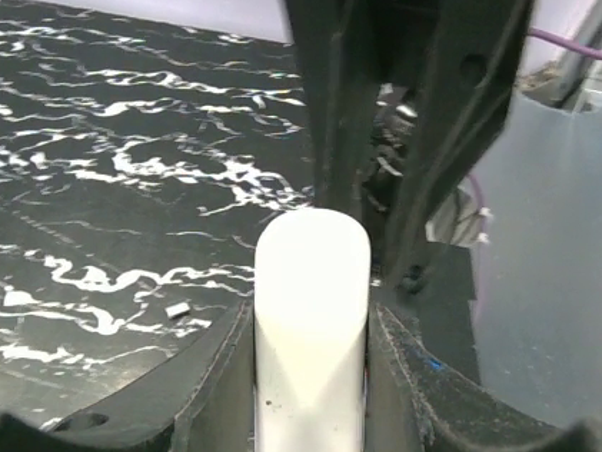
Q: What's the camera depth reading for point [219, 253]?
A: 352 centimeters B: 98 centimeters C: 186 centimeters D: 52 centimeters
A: D
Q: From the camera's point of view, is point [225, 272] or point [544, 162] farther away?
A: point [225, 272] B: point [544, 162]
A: B
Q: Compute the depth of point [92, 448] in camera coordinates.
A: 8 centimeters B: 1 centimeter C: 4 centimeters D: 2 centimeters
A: C
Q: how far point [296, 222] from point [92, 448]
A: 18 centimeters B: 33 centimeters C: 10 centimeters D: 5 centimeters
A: C
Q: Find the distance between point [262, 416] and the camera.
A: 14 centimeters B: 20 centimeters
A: A
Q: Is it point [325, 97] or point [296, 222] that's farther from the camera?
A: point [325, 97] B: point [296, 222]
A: A
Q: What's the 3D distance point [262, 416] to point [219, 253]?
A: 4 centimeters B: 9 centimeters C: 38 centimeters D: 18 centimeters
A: C
